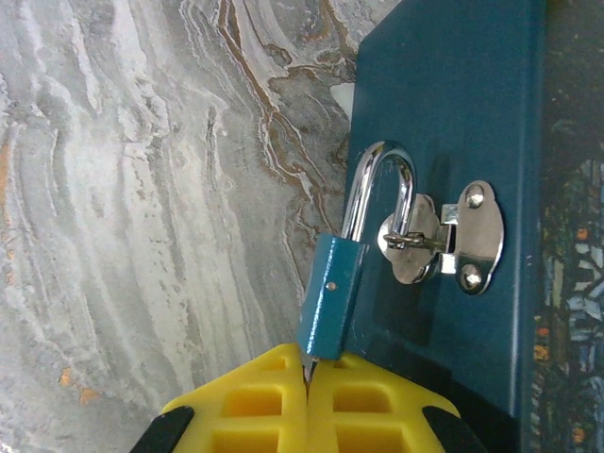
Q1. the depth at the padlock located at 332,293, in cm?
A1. It's 7.8 centimeters away.

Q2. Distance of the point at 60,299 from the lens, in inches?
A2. About 3.9 inches.

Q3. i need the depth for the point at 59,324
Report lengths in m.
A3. Its depth is about 0.100 meters.

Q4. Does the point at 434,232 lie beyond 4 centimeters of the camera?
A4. Yes

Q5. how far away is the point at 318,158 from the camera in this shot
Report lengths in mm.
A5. The depth is 131 millimeters.

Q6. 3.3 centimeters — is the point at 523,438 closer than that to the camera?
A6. No

